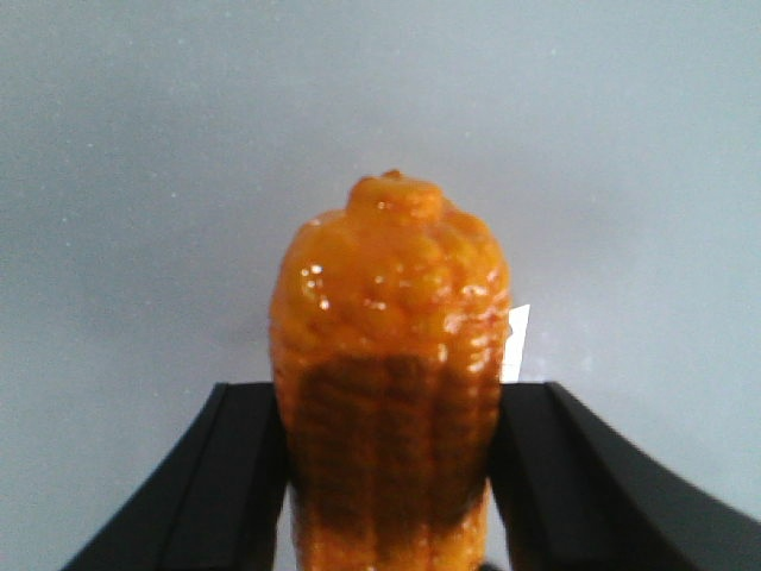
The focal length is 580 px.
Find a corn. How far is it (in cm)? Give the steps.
Position in the image: (389, 308)
Edges: (274, 370), (498, 370)
Size in pixels = 498 - 274 = 224 px
Physical size ≈ 3.8 cm
Distance from the camera = focal length · physical size / size in pixels = 580 · 3.8 / 224 = 9.8 cm
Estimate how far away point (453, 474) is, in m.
0.101
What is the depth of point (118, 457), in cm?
15.5
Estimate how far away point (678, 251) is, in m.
0.144
